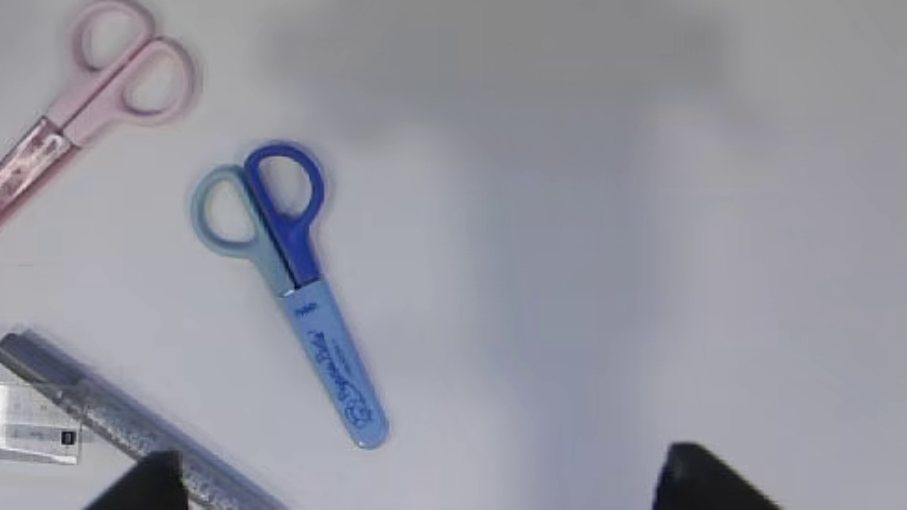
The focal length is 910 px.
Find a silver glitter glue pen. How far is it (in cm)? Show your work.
Pixel: (88, 399)
Endpoints: (128, 455), (156, 416)
Apparent span = √((156 − 128)² + (455 − 416)²) = 48 px
Actual span ≈ 1.8 cm
Distance from the camera = focal length × actual span / apparent span = 910 × 1.8 / 48 = 34.1 cm
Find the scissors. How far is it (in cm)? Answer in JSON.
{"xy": [92, 103], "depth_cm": 35.3}
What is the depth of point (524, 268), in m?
0.354
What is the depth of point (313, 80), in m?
0.354
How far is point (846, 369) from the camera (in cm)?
35.1
